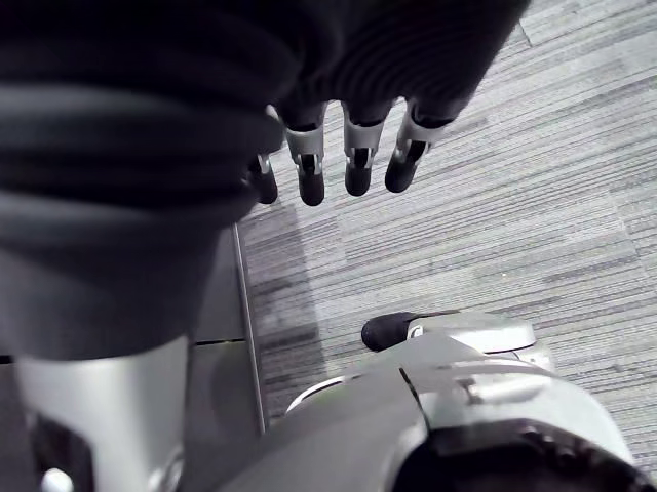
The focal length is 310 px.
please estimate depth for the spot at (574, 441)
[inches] I'd estimate 3.7 in.
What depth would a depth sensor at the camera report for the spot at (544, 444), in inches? The depth is 3.8 in.
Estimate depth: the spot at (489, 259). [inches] It's roughly 22.5 in from the lens.
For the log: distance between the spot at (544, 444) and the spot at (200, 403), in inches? That's roughly 11.2 in.
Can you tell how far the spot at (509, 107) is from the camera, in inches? Estimated at 24.0 in.
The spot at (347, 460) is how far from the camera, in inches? Maybe 4.0 in.
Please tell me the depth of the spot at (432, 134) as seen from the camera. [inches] About 4.9 in.
